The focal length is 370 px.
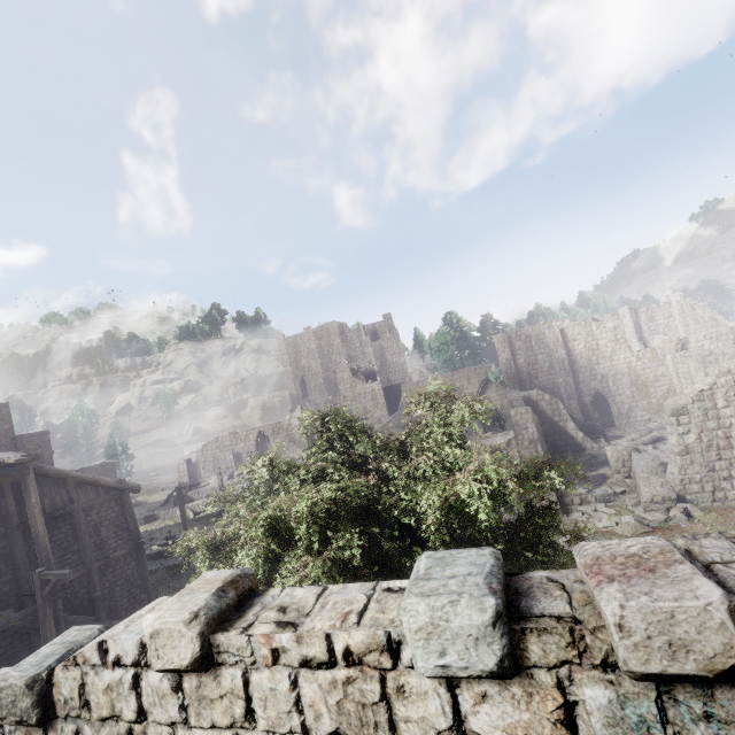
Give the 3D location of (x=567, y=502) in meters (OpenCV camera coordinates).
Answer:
(10.85, 7.30, 19.89)

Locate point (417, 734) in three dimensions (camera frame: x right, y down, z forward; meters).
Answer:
(0.33, 2.39, 2.39)

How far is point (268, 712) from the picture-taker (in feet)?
9.04

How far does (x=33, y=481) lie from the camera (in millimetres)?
14500

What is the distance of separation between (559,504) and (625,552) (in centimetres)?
2032

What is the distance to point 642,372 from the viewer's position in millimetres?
35250

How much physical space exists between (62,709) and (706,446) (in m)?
23.9

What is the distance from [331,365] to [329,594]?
197ft

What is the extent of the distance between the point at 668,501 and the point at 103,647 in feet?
74.0

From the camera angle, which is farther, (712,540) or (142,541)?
(142,541)

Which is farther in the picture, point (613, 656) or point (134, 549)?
point (134, 549)

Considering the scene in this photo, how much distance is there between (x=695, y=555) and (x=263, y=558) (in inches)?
277

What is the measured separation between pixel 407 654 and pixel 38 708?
377 centimetres

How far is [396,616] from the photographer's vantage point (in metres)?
2.59

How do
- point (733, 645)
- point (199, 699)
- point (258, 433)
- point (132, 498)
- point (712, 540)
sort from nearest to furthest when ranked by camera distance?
point (733, 645), point (712, 540), point (199, 699), point (258, 433), point (132, 498)

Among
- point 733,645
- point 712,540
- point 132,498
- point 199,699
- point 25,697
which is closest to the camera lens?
point 733,645

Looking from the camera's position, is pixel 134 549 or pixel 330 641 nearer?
pixel 330 641

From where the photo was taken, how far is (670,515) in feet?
56.5

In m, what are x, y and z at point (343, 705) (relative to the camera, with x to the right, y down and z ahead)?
(-0.16, 2.36, 2.56)

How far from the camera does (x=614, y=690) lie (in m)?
2.04

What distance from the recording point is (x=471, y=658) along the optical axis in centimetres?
222

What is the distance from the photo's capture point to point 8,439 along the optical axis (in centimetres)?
2781

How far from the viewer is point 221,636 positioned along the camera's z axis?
2895 millimetres
